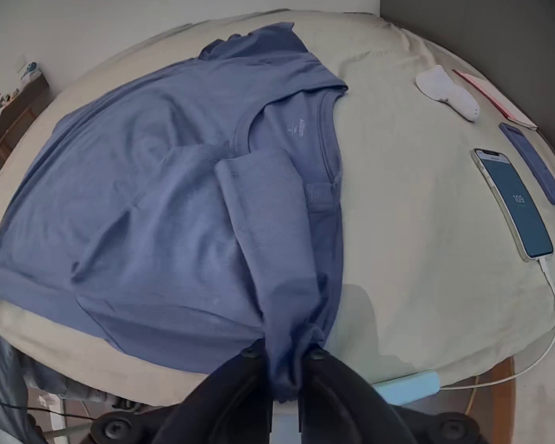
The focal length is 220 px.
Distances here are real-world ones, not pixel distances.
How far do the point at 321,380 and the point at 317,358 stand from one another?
14mm

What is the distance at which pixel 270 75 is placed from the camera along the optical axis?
278 mm

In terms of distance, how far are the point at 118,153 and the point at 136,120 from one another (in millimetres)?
67

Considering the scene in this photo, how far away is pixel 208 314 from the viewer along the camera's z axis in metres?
0.125

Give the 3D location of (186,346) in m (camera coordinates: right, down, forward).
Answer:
(-0.059, 0.077, 0.118)

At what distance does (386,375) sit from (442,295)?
0.221 ft

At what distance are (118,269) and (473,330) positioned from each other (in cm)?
26.7

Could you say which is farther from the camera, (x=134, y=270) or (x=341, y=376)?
(x=134, y=270)

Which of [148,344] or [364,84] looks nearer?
[148,344]

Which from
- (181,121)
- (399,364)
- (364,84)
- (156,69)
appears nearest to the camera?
(399,364)

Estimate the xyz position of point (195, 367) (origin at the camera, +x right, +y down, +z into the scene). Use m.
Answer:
(-0.052, 0.087, 0.111)

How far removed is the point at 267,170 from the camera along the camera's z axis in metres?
0.156

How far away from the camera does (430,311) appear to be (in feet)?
0.376

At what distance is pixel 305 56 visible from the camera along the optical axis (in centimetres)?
32.3

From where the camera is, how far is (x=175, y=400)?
9.8cm

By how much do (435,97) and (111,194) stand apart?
452mm

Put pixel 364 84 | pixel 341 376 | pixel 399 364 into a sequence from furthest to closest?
pixel 364 84
pixel 399 364
pixel 341 376

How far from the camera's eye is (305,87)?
0.816ft

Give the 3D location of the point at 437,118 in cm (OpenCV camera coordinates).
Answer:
(21.1, -14.6, 23.0)

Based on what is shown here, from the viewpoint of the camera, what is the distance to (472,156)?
0.628 feet

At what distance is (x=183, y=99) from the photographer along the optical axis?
26.2cm

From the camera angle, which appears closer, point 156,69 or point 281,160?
point 281,160

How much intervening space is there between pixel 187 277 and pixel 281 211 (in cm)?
7.4
